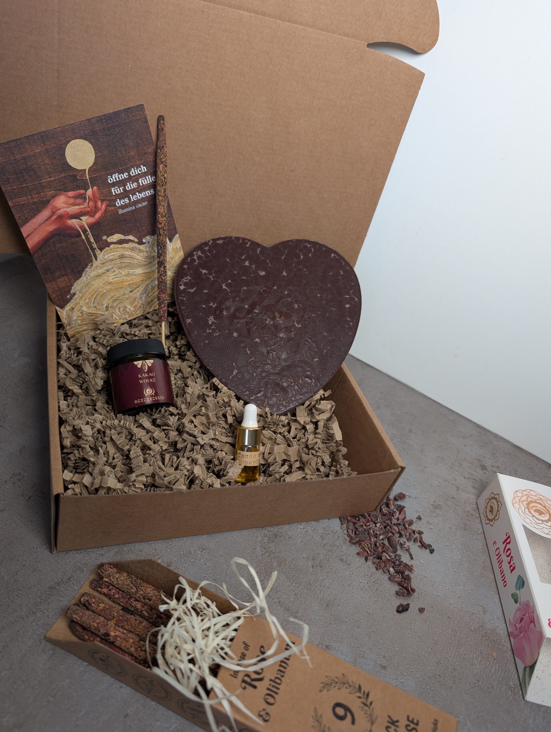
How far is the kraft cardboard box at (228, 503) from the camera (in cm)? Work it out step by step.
Opposite edges: (48, 456), (400, 458)
Actual size ~ 26.7 cm
Size in the image = sqrt((400 - 48)**2 + (458 - 456)**2) = 352 px
Focal length ~ 510 px
Depth = focal length * actual size / size in the image = 510 * 26.7 / 352 = 38.7 cm
